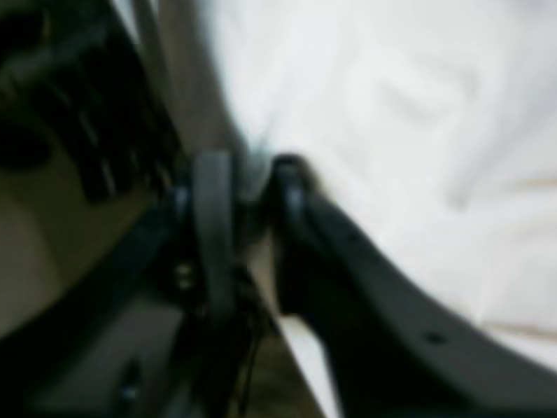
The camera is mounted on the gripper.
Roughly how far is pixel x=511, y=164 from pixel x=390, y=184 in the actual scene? They're about 5.4 centimeters apart.
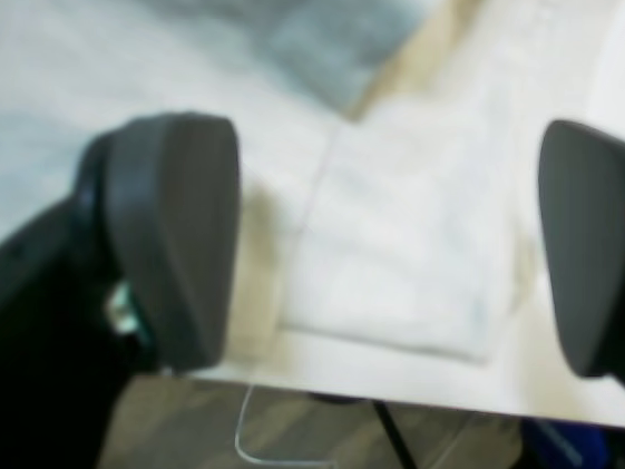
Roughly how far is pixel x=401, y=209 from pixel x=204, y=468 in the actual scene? They're about 104.8 centimeters apart.
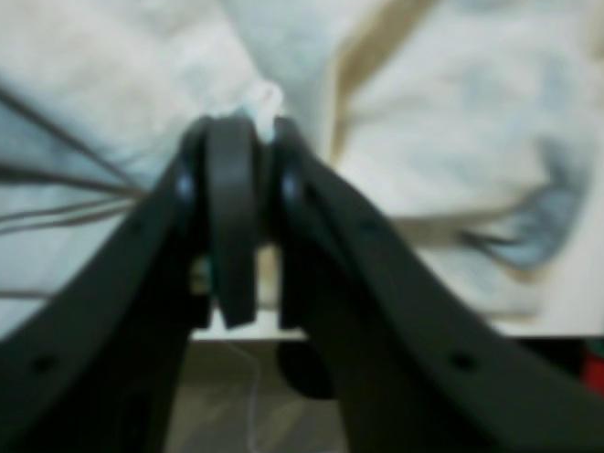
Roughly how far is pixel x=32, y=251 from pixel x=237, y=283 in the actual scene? They're about 7.1 centimeters apart.
